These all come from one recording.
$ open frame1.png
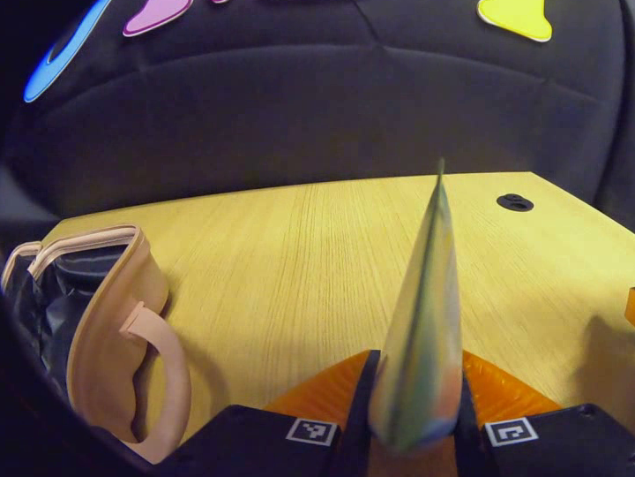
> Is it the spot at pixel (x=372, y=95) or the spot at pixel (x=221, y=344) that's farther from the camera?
The spot at pixel (x=372, y=95)
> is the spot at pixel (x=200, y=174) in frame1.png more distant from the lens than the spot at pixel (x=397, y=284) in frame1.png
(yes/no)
Yes
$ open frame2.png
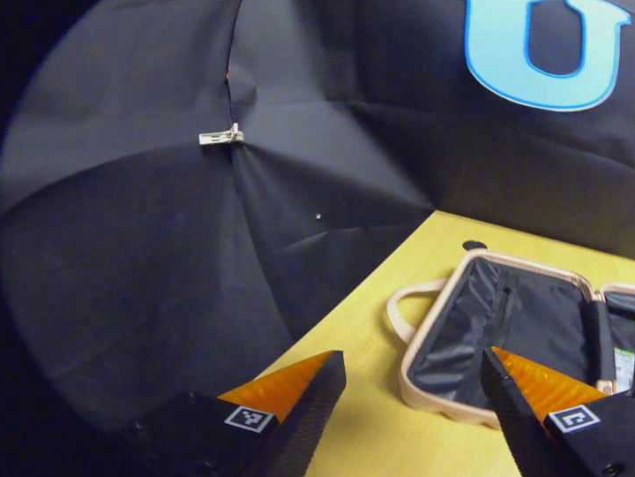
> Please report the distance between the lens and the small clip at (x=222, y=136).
Roughly 0.507 metres
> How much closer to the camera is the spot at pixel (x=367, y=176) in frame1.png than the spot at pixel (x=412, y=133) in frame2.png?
0.090 metres
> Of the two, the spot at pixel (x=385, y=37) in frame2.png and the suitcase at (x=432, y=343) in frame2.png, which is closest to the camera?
The suitcase at (x=432, y=343) in frame2.png
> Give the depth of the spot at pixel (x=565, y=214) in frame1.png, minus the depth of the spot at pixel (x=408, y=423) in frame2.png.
0.042 metres
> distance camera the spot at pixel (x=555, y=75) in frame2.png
Roughly 0.264 metres
